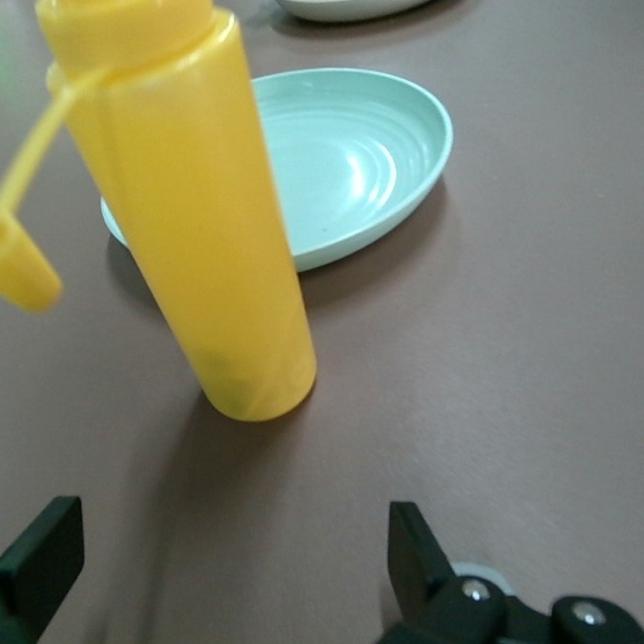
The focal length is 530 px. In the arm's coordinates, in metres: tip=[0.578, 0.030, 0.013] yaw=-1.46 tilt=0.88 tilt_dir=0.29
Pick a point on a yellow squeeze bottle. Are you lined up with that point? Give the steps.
Yellow squeeze bottle: pixel (146, 79)
Where the gripper would land if lowered vertically: (254, 532)
Offset right in the image ≈ 0.011 m, after correcting for the viewing angle (in raw pixels, the point is left of the landing spot)
Offset up in the image ≈ 0.043 m
Image right, in the arm's axes = (cos(yaw), sin(yaw)) = (cos(-1.46), sin(-1.46)) = (0.111, -0.994)
Image up, in the arm's axes = (-sin(yaw), cos(yaw)) = (0.994, 0.111)
Move = offset right · image right + offset up · image up = 0.011 · (0.111, -0.994) + 0.043 · (0.994, 0.111) = (0.044, -0.006) m
Goal = tip + move = (0.578, 0.030) + (0.044, -0.006) = (0.622, 0.024) m
Length of the move = √(0.044² + (-0.006)²) = 0.044 m
Lined up (within 0.02 m)? 0.044 ≥ 0.02, so no
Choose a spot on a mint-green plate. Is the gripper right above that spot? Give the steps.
Mint-green plate: pixel (357, 137)
Where the gripper would land if lowered vertically: (254, 532)
Offset right in the image ≈ 0.065 m
Offset up in the image ≈ 0.232 m
Image right, in the arm's axes = (cos(yaw), sin(yaw)) = (cos(-1.46), sin(-1.46)) = (0.111, -0.994)
Image up, in the arm's axes = (-sin(yaw), cos(yaw)) = (0.994, 0.111)
Move = offset right · image right + offset up · image up = 0.065 · (0.111, -0.994) + 0.232 · (0.994, 0.111) = (0.238, -0.039) m
Goal = tip + move = (0.578, 0.030) + (0.238, -0.039) = (0.816, -0.009) m
Length of the move = √(0.238² + (-0.039)²) = 0.241 m
Lined up (within 0.02 m)? 0.241 ≥ 0.02, so no
